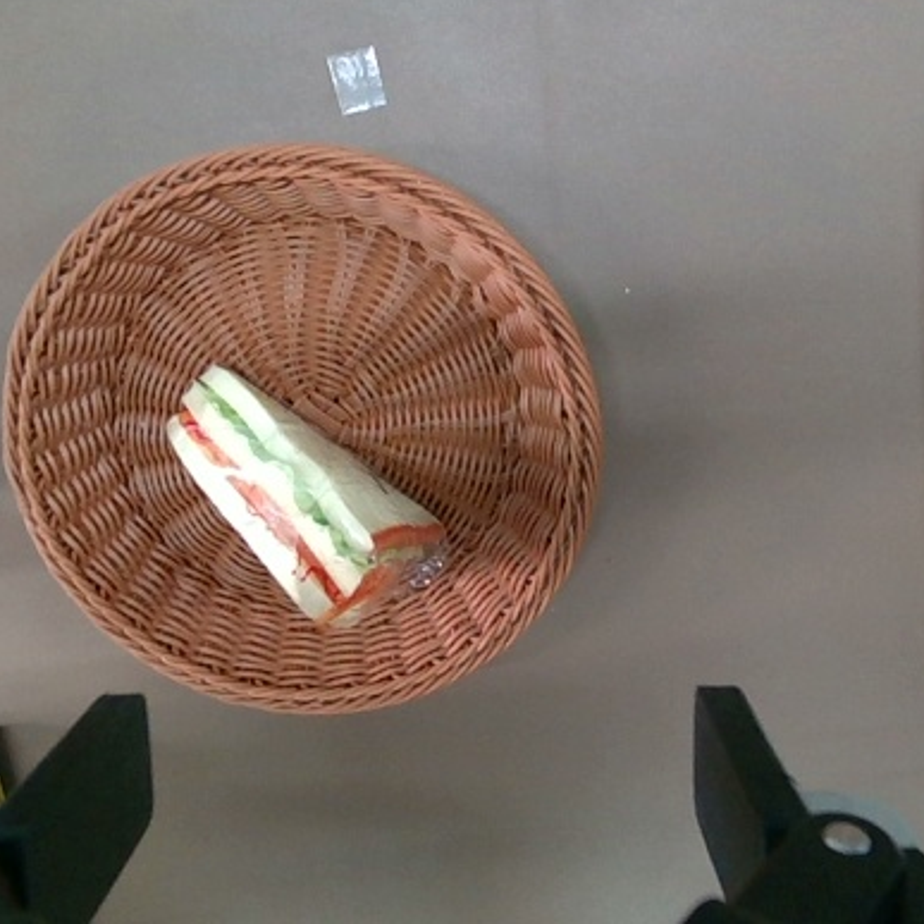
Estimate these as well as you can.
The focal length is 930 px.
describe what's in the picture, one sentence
A wrapped sandwich with lettuce and a red filling lies in a round brown wicker basket, with a small shiny clear-silver square near the basket and dark gripper fingers at the bottom corners.
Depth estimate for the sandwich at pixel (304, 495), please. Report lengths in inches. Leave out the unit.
16
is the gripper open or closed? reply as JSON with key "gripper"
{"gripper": "open"}
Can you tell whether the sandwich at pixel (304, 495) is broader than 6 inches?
no
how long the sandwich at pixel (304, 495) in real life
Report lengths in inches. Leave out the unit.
6
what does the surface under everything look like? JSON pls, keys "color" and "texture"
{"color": "grey-brown", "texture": "plain, mostly smooth"}
